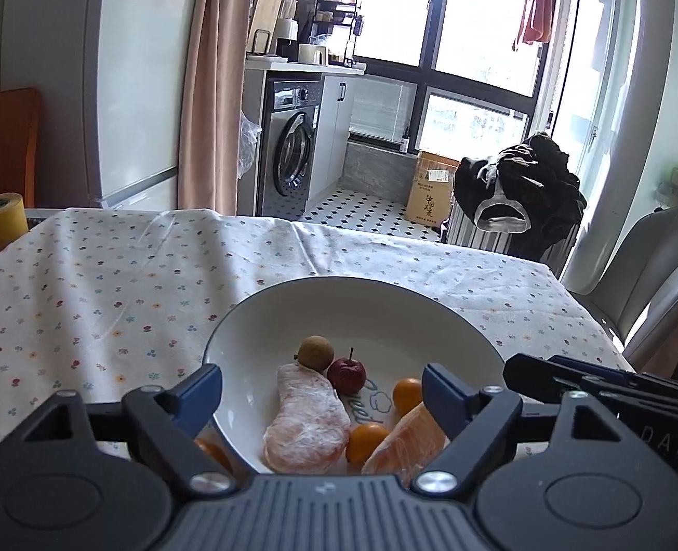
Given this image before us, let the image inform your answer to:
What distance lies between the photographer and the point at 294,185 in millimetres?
1962

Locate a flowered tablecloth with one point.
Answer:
[84,294]

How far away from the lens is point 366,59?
2.47 meters

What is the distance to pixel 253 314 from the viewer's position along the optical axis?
271 mm

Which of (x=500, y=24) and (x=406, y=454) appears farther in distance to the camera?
(x=500, y=24)

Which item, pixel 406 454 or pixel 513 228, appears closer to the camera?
pixel 406 454

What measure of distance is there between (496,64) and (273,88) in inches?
65.49

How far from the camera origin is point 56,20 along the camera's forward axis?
1.981 ft

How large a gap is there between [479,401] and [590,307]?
1.25 meters

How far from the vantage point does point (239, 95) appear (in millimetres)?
1137

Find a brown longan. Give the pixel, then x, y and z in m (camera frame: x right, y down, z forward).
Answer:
(315, 353), at (-0.016, 0.053, 0.259)

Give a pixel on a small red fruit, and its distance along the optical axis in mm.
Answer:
(347,375), 248 mm

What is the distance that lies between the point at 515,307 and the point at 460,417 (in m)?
0.33

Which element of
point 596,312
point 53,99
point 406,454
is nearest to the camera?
point 406,454

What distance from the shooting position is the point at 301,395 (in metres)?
0.23

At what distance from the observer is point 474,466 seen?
6.4 centimetres

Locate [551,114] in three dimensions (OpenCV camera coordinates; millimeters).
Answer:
(1398, -1047, 2093)

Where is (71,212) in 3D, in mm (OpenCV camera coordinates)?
(-360, -87, 427)

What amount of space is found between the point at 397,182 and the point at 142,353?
102.41 inches

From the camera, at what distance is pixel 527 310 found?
0.39 meters

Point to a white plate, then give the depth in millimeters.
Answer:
(275, 315), 282 millimeters
